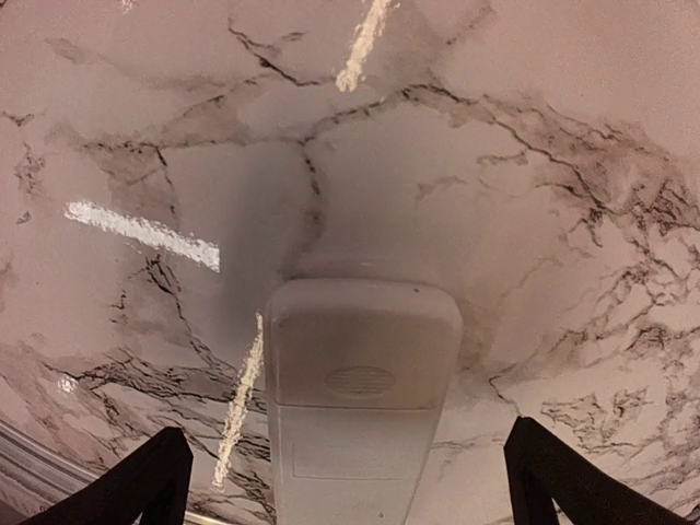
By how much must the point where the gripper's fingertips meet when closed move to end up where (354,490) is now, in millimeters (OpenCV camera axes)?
(3, 32, 25)

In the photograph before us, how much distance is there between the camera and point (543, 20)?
81mm

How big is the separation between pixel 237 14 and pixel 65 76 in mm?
58

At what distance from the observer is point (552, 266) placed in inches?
4.22

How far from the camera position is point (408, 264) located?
106 mm

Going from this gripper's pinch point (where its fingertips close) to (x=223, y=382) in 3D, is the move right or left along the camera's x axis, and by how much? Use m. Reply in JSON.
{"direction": "left", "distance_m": 0.042}

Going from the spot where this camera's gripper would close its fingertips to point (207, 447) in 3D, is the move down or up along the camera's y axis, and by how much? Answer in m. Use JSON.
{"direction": "down", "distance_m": 0.025}

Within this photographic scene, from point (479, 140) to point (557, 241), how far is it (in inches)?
1.62

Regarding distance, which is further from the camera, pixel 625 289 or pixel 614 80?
pixel 625 289

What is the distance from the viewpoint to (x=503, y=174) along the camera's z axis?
97 millimetres

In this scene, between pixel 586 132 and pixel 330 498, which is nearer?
pixel 586 132

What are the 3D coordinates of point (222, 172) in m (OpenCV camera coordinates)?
(-0.032, -0.024, 0.096)

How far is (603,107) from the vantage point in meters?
0.09

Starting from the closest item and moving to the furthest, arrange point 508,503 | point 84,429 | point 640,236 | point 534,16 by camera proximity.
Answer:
1. point 534,16
2. point 640,236
3. point 84,429
4. point 508,503

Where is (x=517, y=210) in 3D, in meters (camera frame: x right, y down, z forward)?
(0.051, -0.014, 0.101)

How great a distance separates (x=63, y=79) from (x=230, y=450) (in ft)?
0.47

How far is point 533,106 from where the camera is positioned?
91mm

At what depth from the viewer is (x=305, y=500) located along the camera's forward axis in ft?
0.40

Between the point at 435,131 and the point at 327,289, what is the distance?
0.166ft

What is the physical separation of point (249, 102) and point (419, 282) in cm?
6.9

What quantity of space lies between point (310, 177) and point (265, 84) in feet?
0.09

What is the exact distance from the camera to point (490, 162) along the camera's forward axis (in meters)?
0.10

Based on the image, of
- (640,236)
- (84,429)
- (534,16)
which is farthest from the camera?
(84,429)

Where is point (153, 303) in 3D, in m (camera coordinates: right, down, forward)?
(-0.060, 0.014, 0.110)

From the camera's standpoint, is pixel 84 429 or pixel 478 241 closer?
pixel 478 241

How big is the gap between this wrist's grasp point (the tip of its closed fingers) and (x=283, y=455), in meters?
0.03

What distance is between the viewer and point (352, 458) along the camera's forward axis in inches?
4.39
